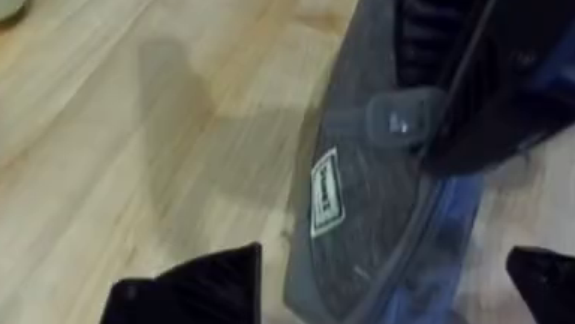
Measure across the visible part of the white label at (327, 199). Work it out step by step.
Physical size ≈ 3.5 cm
Edge pixels: (327, 152), (327, 231)
Apparent size = 231 − 152 = 79 px
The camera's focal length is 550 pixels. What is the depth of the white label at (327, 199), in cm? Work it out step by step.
Depth = focal length × physical size / apparent size = 550 × 3.5 / 79 = 24.4 cm
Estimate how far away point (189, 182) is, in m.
0.299
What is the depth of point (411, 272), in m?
0.207
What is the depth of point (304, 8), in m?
0.380
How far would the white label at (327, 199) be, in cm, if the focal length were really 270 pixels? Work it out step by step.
Depth = focal length × physical size / apparent size = 270 × 3.5 / 79 = 12.0 cm
